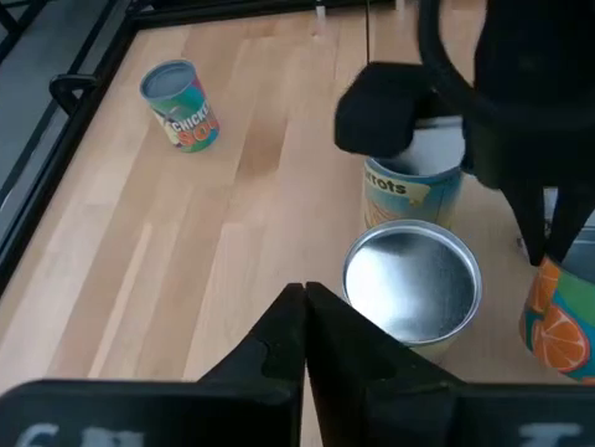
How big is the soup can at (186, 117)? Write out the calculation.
Real size ≈ 10.3 cm
Endpoints: (160, 64), (201, 148)
Size in pixels = sqrt((201 - 160)^2 + (148 - 64)^2) = 93 px
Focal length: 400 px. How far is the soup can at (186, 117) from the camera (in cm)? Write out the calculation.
Depth = focal length * real size / size in pixels = 400 * 10.3 / 93 = 44.3 cm
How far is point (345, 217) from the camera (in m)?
0.398
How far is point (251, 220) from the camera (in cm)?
42.2
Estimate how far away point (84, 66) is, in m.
2.463
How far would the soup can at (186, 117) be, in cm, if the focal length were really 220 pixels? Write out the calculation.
Depth = focal length * real size / size in pixels = 220 * 10.3 / 93 = 24.4 cm
